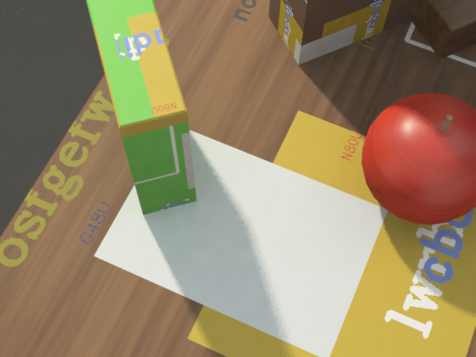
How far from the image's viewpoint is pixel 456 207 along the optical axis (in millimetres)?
335

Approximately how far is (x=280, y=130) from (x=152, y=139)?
10.5 cm

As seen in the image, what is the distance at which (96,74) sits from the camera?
1.26 metres

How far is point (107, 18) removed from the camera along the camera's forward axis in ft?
1.04

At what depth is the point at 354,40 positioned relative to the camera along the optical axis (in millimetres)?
418

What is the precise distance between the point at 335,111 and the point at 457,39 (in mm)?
78

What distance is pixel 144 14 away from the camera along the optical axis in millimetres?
318

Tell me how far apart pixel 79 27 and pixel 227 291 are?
103.9 cm

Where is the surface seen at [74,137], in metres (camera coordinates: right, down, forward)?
(-0.087, -0.022, 0.393)

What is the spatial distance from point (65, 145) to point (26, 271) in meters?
0.07

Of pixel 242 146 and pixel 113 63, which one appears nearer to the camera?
pixel 113 63

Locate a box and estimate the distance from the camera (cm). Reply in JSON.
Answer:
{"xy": [146, 101], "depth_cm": 29.9}

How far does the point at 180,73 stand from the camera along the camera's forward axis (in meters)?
0.41

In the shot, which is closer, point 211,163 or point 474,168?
point 474,168

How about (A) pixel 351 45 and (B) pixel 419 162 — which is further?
(A) pixel 351 45

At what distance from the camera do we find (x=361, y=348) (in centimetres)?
34.4

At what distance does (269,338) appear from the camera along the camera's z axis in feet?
1.14

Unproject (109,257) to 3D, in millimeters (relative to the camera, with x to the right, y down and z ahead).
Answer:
(-63, 39, 363)
